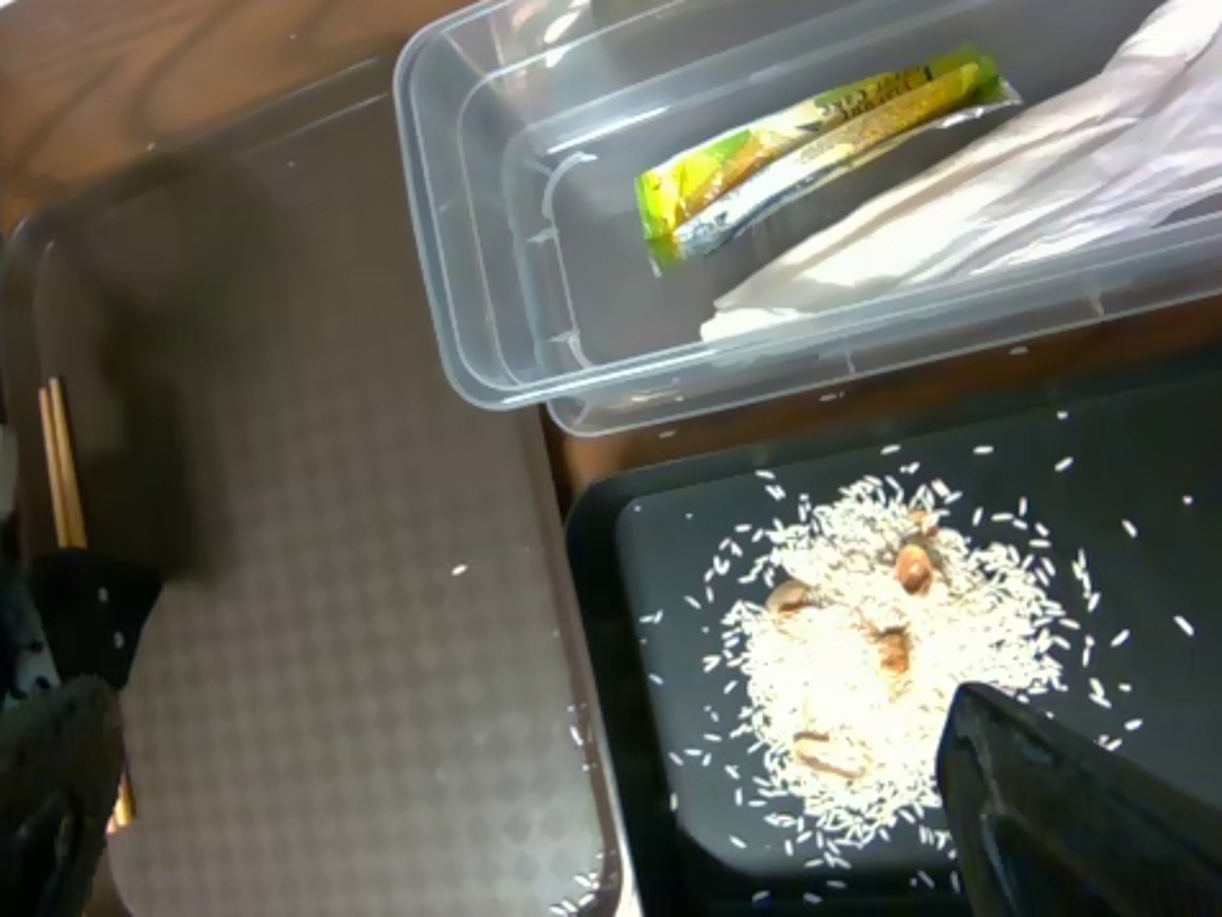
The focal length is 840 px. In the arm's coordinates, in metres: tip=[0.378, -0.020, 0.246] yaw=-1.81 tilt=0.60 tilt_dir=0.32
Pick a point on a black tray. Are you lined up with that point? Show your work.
Black tray: at (1213, 427)
Spot straight below the gripper: (737, 579)
Offset right in the image ≈ 0.157 m
Offset up in the image ≈ 0.055 m
Image right, in the arm's axes = (cos(yaw), sin(yaw)) = (cos(-1.81), sin(-1.81)) = (-0.237, -0.972)
Image up, in the arm's axes = (-sin(yaw), cos(yaw)) = (0.972, -0.237)
Move = offset right × image right + offset up × image up = 0.157 × (-0.237, -0.972) + 0.055 × (0.972, -0.237) = (0.016, -0.166) m
Goal = tip + move = (0.378, -0.020) + (0.016, -0.166) = (0.394, -0.186) m
Length of the move = √(0.016² + (-0.166)²) = 0.167 m
Lined up (within 0.02 m)? 0.167 ≥ 0.02, so no
